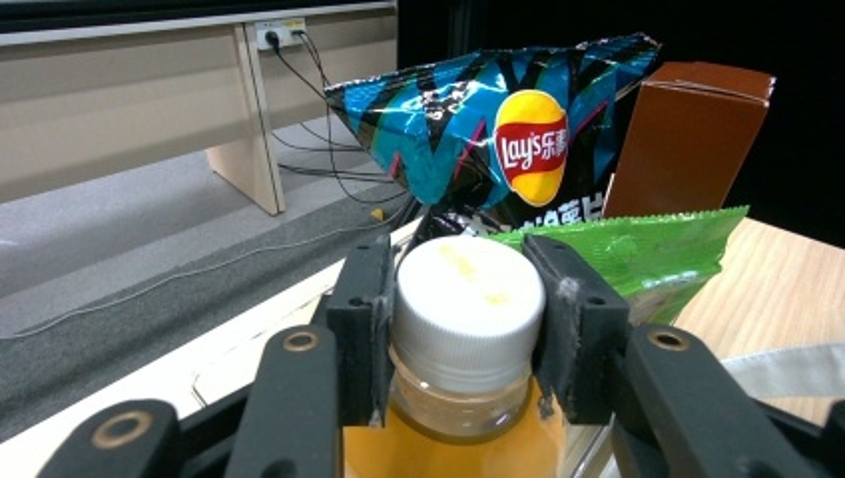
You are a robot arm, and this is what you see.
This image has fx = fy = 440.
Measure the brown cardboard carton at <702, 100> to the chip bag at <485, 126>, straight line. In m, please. Around 0.092 m.
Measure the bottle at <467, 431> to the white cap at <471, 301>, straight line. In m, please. Around 0.026 m.
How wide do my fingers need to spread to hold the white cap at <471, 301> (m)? Around 0.026 m.
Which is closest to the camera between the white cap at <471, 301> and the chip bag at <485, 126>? The white cap.
